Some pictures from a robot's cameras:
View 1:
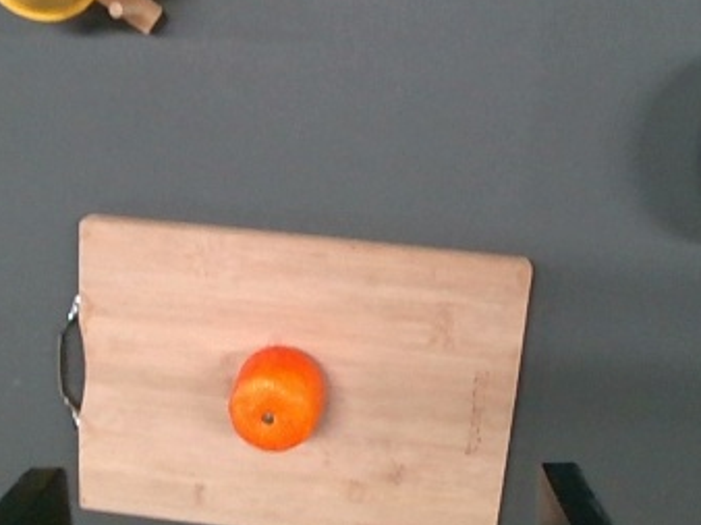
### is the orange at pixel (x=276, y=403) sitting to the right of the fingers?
No

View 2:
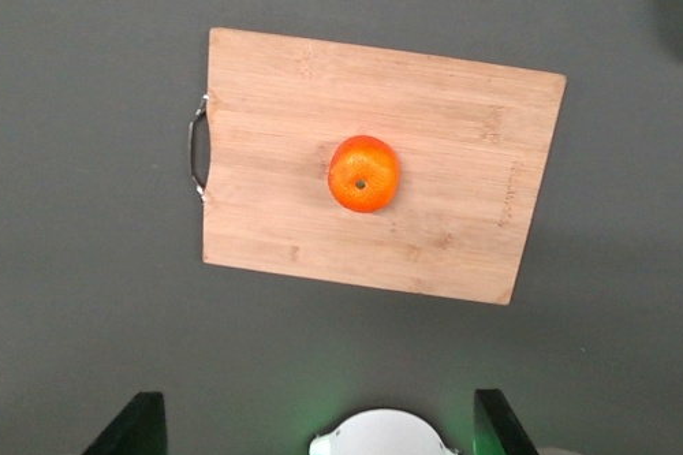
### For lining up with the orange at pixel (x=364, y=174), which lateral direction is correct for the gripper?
Right

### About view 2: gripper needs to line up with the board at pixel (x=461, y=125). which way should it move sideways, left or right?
Right

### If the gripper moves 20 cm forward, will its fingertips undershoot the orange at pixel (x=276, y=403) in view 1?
Yes

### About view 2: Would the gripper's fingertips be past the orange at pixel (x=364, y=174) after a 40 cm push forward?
Yes

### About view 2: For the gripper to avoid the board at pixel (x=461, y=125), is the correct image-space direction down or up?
Down

